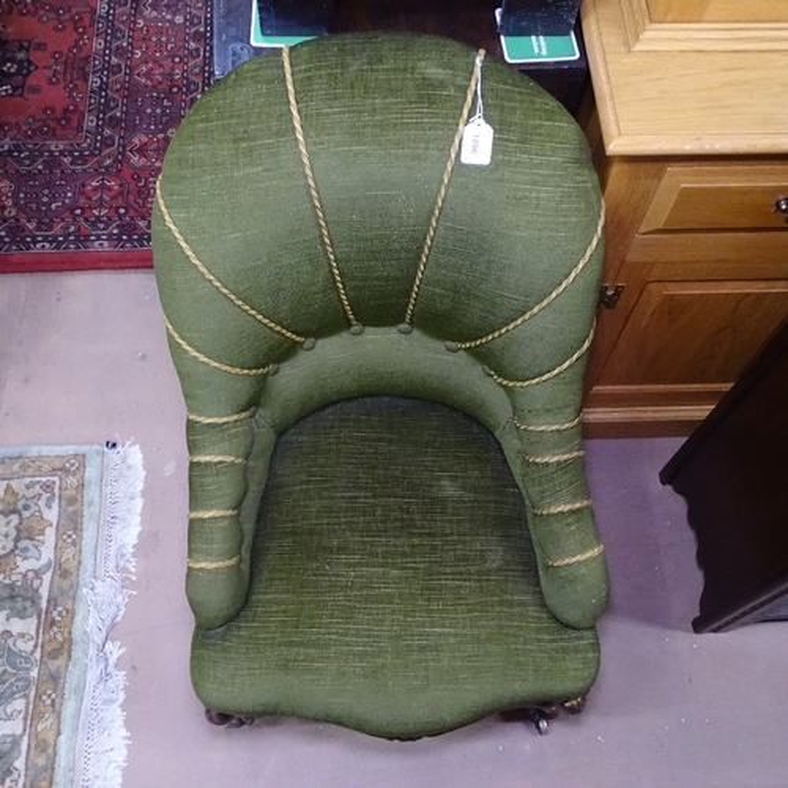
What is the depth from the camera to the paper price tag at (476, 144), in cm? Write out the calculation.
Edge pixels: (479, 117), (474, 165)
Actual size across the line of sight ≈ 5.2 cm
Size in the image = √((479 - 474)² + (165 - 117)²) = 48 px
Focal length ≈ 830 px
Distance from the camera = focal length · actual size / size in the image = 830 · 5.2 / 48 = 89.9 cm
